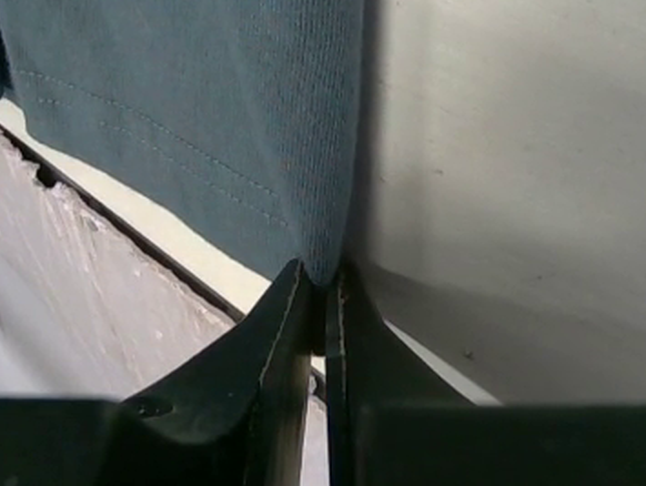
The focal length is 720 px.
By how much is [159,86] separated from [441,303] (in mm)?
76

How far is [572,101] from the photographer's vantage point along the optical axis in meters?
0.091

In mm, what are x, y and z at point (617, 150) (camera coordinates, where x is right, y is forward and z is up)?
(38, 91, 12)

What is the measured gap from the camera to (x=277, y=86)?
0.390 ft

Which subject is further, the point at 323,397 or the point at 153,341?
the point at 153,341

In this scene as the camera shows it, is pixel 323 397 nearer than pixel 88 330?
Yes

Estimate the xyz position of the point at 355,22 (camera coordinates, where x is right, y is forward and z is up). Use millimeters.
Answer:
(5, 106, 33)

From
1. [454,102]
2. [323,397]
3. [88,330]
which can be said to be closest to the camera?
[323,397]

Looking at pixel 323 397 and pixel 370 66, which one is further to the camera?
pixel 370 66

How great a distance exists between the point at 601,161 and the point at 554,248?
18 millimetres

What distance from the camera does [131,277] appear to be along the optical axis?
0.225 m

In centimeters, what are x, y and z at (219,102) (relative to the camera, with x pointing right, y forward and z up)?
(-2.0, 14.0, 2.8)

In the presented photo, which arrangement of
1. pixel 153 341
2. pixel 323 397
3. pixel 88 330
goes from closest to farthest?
pixel 323 397
pixel 153 341
pixel 88 330

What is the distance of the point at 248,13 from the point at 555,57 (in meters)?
0.052

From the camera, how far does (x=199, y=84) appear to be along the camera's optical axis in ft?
0.467

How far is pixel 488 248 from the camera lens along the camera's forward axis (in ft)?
0.383

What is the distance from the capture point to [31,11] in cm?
17.4

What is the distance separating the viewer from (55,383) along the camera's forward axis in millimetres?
454

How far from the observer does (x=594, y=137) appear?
0.092 meters

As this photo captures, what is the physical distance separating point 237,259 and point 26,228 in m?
0.153

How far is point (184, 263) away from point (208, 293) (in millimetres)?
11

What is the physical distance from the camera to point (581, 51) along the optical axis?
0.285ft

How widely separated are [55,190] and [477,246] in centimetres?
16.4
